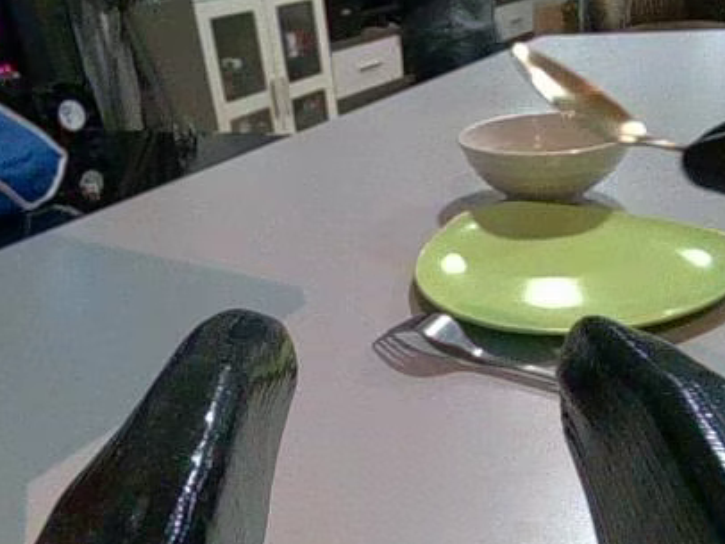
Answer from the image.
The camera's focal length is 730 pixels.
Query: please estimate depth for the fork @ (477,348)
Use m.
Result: That's 0.418 meters.
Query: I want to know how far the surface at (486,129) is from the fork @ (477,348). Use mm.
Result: ~318 millimeters
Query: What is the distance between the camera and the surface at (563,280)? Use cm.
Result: It's roughly 48.8 centimeters from the lens.
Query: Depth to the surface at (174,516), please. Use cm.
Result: About 6.1 centimeters from the camera.
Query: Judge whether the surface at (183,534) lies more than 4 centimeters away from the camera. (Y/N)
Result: Y.
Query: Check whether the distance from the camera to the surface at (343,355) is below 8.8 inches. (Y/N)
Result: N.
